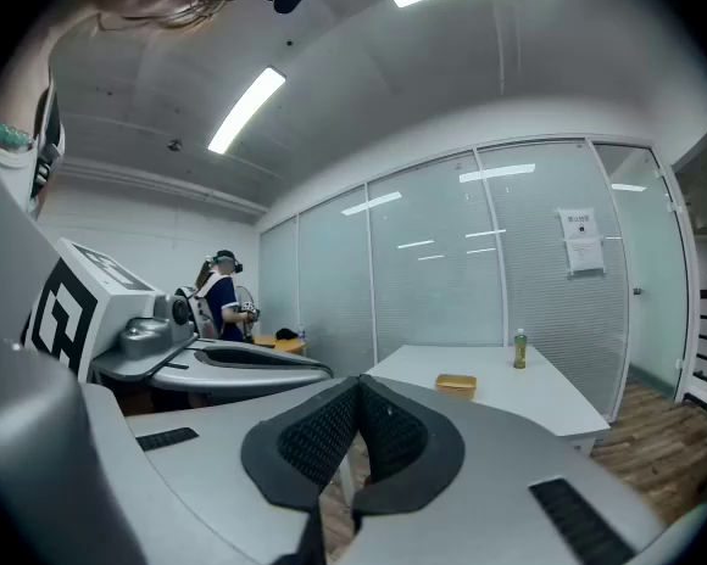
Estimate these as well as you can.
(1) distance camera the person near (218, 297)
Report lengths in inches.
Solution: I'd estimate 43.8 inches.
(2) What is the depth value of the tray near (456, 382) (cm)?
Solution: Looks like 67.3 centimetres.
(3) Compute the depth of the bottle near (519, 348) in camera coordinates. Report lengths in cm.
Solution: The camera is 71.8 centimetres from the bottle near (519, 348).
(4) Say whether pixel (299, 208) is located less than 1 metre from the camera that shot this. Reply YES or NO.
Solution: NO
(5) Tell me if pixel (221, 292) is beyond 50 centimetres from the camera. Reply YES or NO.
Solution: YES
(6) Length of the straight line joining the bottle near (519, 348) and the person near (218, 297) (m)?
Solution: I'd say 1.845 metres.
